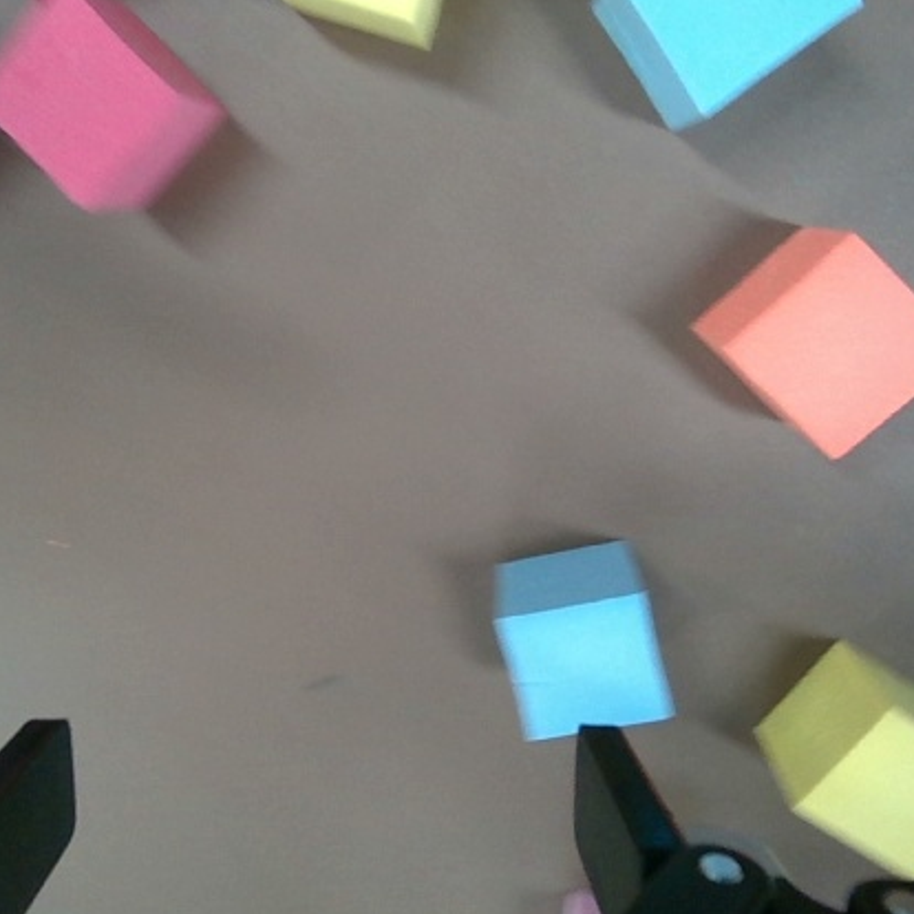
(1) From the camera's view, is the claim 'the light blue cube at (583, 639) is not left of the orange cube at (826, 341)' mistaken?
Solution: Yes.
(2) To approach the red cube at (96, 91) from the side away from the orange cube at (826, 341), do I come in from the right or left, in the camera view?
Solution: Left.
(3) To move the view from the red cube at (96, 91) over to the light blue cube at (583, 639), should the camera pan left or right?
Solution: Right.
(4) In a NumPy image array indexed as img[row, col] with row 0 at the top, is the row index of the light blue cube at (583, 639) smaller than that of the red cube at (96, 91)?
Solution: No.
